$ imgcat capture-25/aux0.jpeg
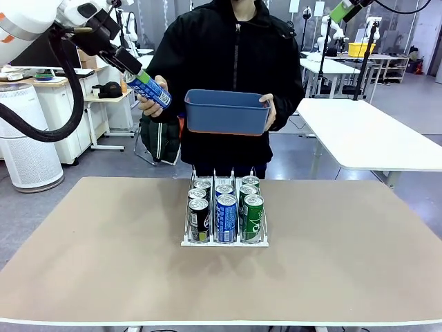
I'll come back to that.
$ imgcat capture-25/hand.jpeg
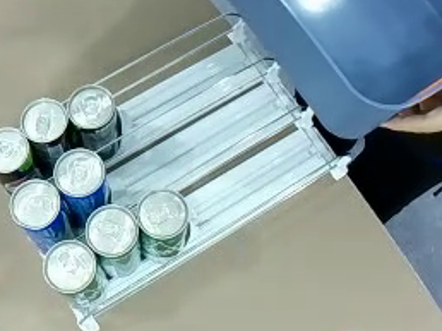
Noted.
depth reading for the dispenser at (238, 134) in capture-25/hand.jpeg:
777 millimetres
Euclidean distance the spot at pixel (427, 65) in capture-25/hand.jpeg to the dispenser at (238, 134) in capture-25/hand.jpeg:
280 millimetres
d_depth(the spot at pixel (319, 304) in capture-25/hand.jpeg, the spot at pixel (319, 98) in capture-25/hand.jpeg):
171 millimetres
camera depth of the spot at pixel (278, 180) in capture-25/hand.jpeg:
760 millimetres
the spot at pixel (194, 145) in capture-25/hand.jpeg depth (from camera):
767 millimetres
